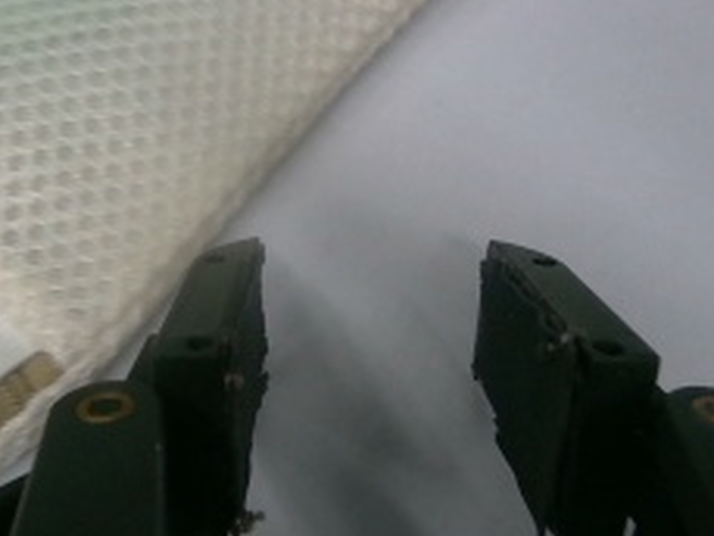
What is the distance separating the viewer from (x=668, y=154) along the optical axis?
145 millimetres

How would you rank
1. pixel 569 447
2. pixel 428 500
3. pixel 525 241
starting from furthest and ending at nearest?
pixel 525 241, pixel 428 500, pixel 569 447

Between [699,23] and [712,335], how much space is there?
0.252 ft

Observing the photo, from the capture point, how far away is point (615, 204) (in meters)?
0.138

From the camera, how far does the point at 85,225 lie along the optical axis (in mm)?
122

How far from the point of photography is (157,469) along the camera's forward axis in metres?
0.060

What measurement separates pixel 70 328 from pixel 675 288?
11.1cm

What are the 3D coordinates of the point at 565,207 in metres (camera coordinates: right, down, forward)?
(0.041, -0.012, 0.137)

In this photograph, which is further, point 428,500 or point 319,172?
point 319,172

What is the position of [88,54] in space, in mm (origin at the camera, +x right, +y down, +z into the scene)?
(-56, -44, 137)

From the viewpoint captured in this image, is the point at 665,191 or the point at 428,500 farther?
the point at 665,191

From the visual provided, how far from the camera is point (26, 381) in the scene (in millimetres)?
112

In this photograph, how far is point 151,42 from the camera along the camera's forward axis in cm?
14.0

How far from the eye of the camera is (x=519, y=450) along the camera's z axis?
3.35 inches

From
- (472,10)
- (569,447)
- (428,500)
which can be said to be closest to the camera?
(569,447)

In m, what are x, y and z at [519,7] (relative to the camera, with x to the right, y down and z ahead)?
(0.037, -0.060, 0.158)

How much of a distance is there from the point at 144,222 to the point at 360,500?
0.062 metres

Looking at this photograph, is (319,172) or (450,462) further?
(319,172)

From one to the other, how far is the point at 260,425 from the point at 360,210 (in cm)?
4.5

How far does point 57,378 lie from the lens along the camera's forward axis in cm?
11.3

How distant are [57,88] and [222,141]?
3.6 centimetres

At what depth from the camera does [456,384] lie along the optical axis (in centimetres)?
12.0
